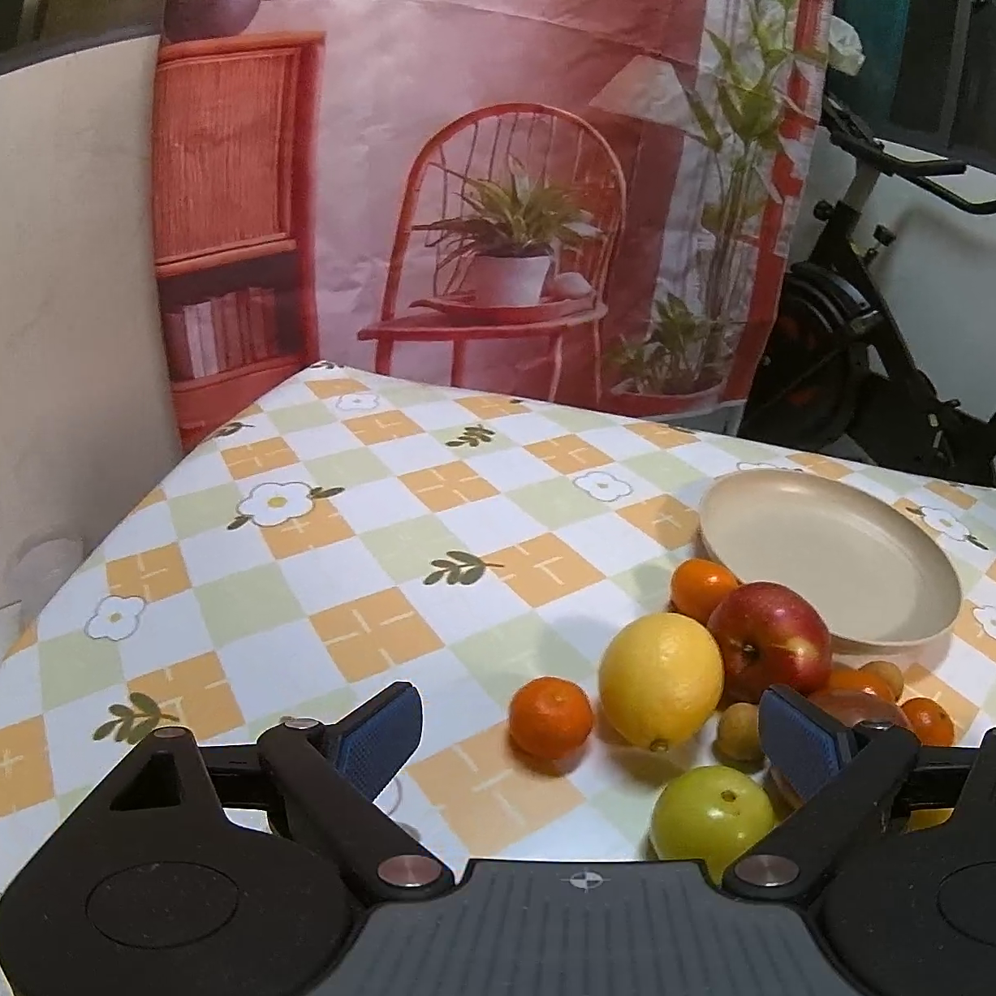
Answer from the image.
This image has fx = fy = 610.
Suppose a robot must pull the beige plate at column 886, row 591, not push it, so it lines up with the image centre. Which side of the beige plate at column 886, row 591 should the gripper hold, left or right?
left
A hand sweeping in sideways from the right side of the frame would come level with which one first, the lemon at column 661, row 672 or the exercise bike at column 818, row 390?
the exercise bike
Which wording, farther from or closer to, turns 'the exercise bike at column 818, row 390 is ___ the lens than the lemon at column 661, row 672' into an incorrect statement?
closer to
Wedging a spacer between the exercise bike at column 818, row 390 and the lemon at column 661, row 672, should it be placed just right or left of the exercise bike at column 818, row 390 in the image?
left
